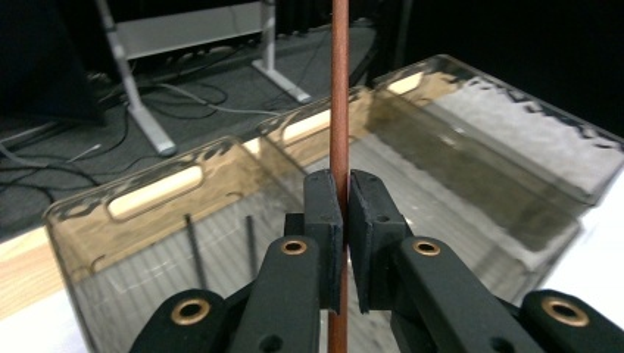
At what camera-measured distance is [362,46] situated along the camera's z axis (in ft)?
7.422

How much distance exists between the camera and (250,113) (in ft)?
5.172

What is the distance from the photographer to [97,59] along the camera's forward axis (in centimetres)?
160.7

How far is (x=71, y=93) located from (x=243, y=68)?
915mm

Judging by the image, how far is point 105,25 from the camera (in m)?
1.208

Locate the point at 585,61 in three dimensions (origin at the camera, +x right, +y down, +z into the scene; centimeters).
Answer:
(53.5, -22.7, 62.2)

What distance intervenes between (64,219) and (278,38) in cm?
223.2

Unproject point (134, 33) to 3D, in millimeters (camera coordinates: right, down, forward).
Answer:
(-757, -613, 1352)

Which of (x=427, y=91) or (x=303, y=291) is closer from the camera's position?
(x=303, y=291)

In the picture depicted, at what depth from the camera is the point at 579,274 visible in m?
0.316

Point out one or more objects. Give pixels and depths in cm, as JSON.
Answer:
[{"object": "stick", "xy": [339, 88], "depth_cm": 14.4}]

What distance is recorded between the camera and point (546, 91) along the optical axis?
70.5 cm

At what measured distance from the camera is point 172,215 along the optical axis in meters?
0.302

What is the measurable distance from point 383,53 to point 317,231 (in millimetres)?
1534

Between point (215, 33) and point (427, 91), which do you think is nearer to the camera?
point (427, 91)

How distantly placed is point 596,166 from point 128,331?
1.698 ft

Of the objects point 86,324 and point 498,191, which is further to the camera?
point 498,191

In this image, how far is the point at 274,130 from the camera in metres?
0.334
